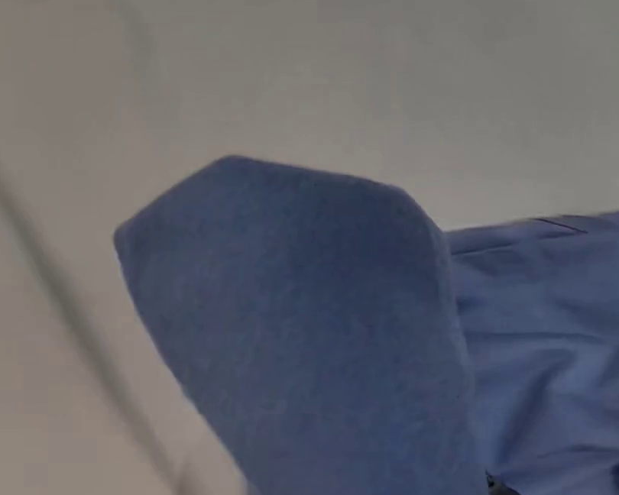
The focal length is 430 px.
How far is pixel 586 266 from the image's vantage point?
211 millimetres

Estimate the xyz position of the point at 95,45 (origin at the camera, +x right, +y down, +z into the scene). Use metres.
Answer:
(-0.177, -0.157, 0.303)

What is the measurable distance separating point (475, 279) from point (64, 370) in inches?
9.80

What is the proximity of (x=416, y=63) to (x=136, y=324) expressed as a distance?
0.238 metres

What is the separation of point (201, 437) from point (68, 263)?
0.136m

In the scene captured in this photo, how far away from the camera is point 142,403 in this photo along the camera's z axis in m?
0.234

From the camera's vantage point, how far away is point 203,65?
0.930 ft

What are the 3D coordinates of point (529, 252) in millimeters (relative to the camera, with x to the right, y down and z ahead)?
(120, 2, 217)

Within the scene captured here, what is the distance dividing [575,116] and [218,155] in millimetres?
235

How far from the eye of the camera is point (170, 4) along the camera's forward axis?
0.998 feet

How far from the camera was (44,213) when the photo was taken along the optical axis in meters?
0.270

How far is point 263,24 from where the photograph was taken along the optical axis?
0.945 feet

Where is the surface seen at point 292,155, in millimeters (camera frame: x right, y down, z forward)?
(-11, -55, 259)

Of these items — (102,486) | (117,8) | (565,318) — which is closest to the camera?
(565,318)

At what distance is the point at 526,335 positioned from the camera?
0.646 ft

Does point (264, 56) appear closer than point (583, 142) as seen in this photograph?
No

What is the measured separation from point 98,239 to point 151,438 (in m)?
0.123

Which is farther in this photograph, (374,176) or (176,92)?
(176,92)

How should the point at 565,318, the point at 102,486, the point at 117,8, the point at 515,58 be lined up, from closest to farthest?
the point at 565,318 < the point at 102,486 < the point at 515,58 < the point at 117,8

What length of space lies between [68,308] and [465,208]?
0.822 feet

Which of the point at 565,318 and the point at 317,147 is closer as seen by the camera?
the point at 565,318

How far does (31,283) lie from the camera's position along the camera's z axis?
0.850 feet

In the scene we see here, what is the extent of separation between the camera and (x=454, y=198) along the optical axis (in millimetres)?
241
